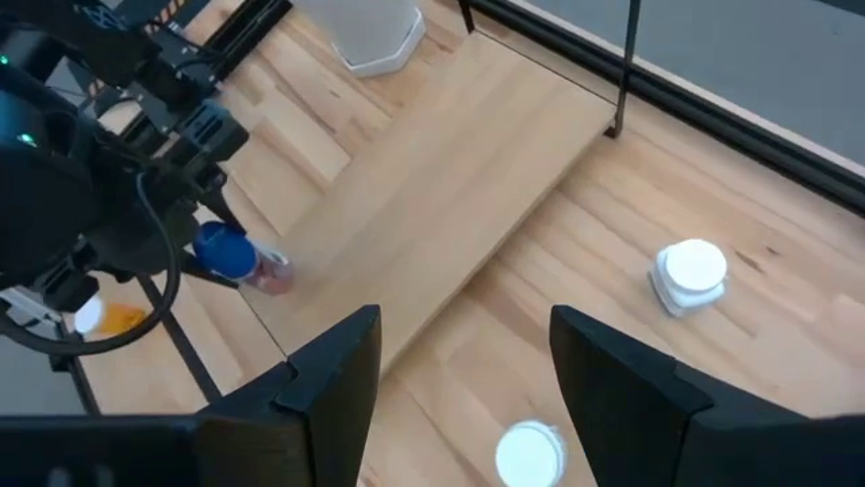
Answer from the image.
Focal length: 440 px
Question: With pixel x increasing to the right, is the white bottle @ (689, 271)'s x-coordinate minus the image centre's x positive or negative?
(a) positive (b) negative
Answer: (a) positive

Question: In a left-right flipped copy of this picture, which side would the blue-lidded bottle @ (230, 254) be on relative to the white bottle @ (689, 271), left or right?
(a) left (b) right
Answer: (b) right

